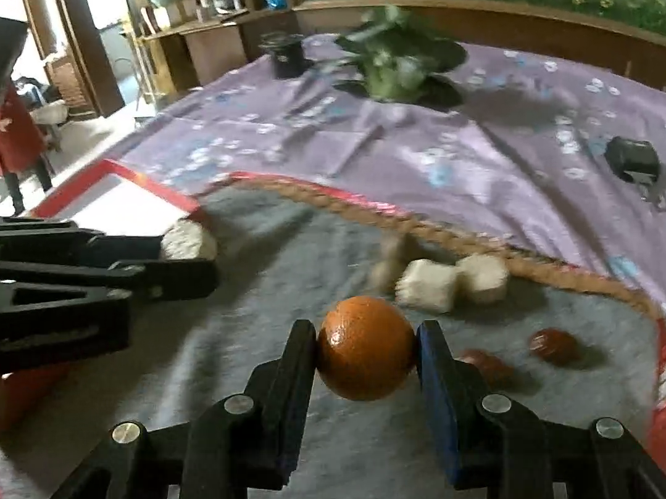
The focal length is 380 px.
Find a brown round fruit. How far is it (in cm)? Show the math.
Pixel: (363, 336)
Opposite edges: (366, 296), (366, 400)
Apparent span = 400 - 296 = 104 px
Actual span: about 3.3 cm
Depth = focal length * actual span / apparent span = 380 * 3.3 / 104 = 12.1 cm
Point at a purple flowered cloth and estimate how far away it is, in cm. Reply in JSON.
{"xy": [515, 166], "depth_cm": 28.6}
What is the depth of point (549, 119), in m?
0.378
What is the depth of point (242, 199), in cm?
31.4
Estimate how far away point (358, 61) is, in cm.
41.1
